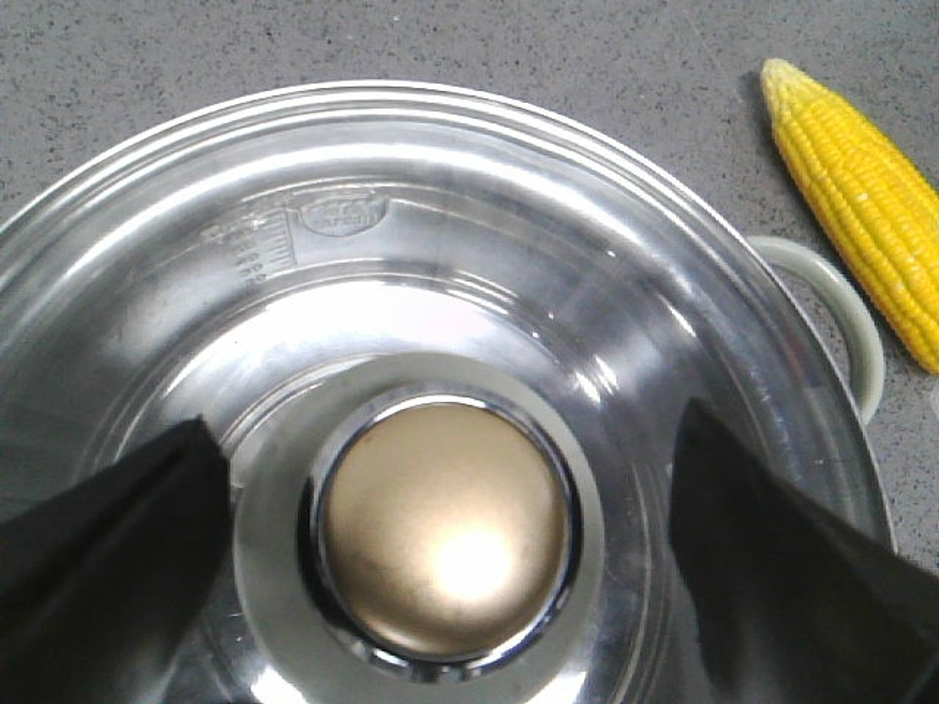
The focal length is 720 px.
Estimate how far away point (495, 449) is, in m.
0.116
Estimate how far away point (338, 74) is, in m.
0.363
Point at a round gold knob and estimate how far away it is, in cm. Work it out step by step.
Pixel: (448, 517)
Edge pixels: (446, 402), (446, 660)
Apparent span = 660 - 402 = 258 px
True span ≈ 3.8 cm
Depth = focal length × true span / apparent span = 720 × 3.8 / 258 = 10.6 cm
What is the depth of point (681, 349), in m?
0.215
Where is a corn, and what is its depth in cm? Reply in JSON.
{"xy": [875, 206], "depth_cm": 34.7}
